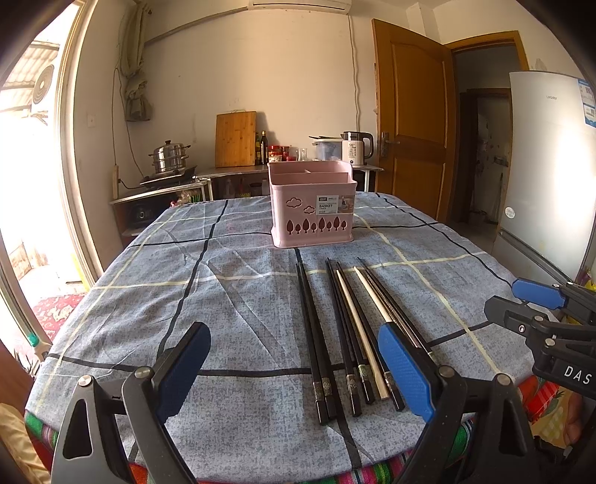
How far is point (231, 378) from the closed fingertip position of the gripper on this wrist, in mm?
95

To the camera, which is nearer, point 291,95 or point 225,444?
point 225,444

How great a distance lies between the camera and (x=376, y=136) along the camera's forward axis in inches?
64.32

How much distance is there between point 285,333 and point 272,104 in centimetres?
176.3

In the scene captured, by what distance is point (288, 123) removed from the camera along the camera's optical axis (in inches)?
60.15

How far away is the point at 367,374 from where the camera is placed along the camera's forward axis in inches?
6.78

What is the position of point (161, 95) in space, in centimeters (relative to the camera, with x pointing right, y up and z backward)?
(-106.4, 132.2, -123.0)

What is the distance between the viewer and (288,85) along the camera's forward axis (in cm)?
137.7

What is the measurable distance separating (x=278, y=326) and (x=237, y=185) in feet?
5.076

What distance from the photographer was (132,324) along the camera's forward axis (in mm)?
219

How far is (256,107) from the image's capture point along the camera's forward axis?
56.57 inches

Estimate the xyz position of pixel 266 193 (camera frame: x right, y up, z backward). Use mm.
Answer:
(-217, 499, -1648)

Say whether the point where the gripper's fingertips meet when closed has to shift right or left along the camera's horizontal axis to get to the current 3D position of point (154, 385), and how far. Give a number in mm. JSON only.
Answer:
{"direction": "left", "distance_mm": 48}

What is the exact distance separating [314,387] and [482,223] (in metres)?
3.894

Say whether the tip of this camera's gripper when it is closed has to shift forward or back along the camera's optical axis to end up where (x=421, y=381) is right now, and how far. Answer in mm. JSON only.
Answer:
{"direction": "back", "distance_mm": 70}

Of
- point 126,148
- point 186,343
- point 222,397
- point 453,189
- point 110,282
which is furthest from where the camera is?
point 453,189

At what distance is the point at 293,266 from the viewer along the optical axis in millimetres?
337

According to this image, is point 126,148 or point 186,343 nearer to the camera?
point 186,343

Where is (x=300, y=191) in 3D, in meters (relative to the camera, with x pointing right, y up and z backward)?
(0.009, 0.111, -0.354)

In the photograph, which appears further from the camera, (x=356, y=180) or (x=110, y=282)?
(x=356, y=180)

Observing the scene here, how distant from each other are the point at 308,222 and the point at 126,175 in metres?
1.644

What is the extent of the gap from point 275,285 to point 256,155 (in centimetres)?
154.1

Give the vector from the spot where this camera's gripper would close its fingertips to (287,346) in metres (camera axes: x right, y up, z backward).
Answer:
(-0.007, -0.047, -0.077)

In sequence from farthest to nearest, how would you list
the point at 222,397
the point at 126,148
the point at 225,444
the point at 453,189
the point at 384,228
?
the point at 453,189 → the point at 126,148 → the point at 384,228 → the point at 222,397 → the point at 225,444

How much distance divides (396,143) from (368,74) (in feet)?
2.381

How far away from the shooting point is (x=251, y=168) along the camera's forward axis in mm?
1417

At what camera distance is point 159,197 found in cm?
131.3
